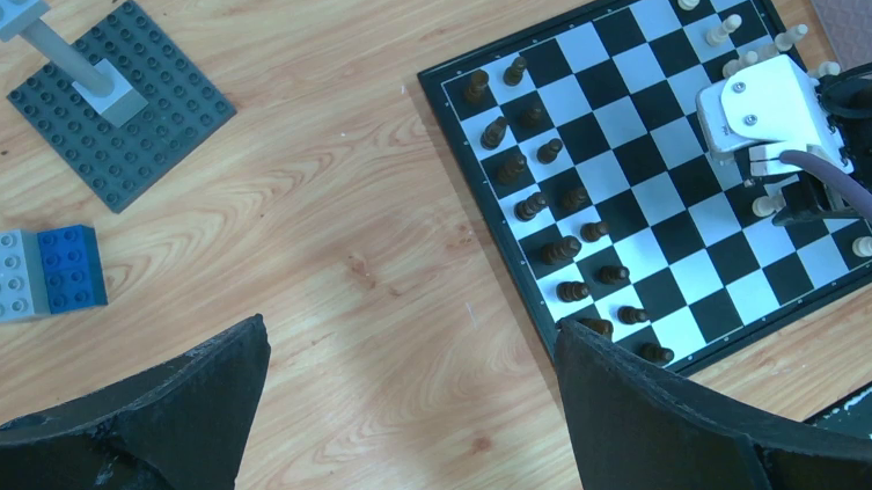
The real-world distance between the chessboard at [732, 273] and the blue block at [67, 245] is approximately 53.0 centimeters.
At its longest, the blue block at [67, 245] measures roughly 6.2 centimeters.
